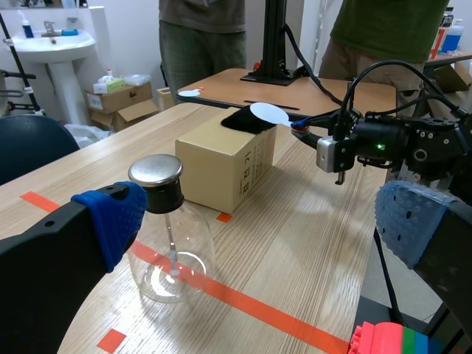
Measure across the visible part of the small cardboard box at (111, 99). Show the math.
Actual size ≈ 48.2 cm
Edges: (87, 103), (152, 95)
Size in the image = √((152 − 87)² + (103 − 95)²) = 65 px
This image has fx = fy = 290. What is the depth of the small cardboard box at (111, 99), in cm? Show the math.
Distance = focal length × actual size / size in the image = 290 × 48.2 / 65 = 215.0 cm
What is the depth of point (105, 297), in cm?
32.0
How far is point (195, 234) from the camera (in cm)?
29.9
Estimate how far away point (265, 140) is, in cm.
48.7
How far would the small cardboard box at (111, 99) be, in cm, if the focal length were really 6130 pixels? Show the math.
Distance = focal length × actual size / size in the image = 6130 × 48.2 / 65 = 4545.6 cm
